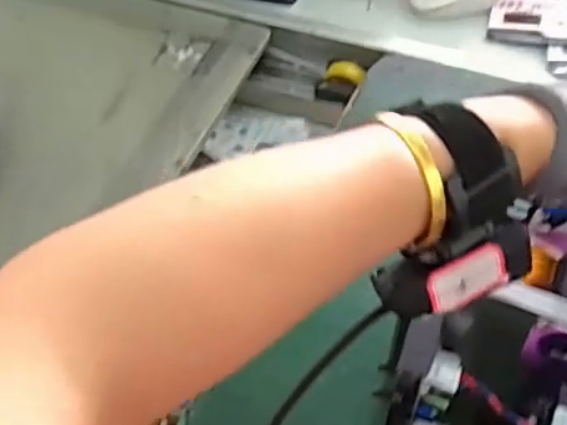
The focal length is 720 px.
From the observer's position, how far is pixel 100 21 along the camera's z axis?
0.780 meters

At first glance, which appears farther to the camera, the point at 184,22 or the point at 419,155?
the point at 184,22

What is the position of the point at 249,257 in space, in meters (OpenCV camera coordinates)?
(-0.011, 0.014, 0.237)

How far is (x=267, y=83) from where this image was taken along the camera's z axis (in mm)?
757

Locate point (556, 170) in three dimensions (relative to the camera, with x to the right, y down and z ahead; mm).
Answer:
(114, -17, 293)

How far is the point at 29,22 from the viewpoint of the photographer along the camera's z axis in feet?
2.467

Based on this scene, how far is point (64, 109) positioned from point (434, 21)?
15.64 inches

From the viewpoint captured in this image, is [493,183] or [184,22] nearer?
[493,183]

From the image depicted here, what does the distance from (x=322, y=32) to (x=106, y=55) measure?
223 millimetres

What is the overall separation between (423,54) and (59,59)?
365mm

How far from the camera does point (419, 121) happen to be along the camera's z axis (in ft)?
0.921

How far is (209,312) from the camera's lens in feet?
0.763

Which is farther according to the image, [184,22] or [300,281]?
[184,22]

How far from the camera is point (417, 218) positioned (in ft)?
0.899

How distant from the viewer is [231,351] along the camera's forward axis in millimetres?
248

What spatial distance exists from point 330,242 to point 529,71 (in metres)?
0.519

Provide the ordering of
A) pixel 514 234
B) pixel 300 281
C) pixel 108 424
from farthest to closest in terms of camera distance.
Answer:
1. pixel 514 234
2. pixel 300 281
3. pixel 108 424

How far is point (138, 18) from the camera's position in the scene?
0.796 metres

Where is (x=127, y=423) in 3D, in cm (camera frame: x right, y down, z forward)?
(-4.6, 6.2, 22.2)

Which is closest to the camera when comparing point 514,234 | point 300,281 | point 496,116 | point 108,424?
point 108,424

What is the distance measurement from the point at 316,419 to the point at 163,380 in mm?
269

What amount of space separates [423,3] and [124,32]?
32.5cm

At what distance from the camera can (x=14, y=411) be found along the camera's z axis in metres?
0.196
